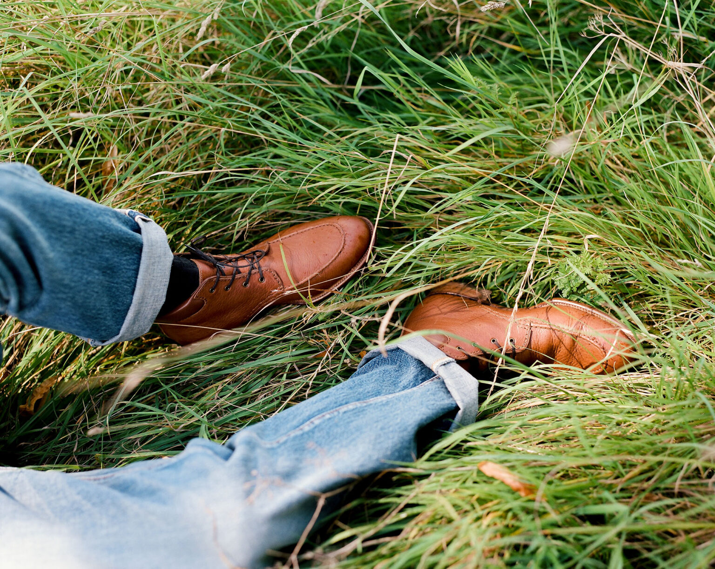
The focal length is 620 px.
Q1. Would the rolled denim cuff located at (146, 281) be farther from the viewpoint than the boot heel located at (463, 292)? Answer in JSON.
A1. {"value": false}

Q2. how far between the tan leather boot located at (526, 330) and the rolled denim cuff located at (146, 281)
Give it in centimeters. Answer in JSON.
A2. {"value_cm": 49.0}

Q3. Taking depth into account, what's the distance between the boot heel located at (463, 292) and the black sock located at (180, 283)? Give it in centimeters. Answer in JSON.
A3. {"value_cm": 39.2}

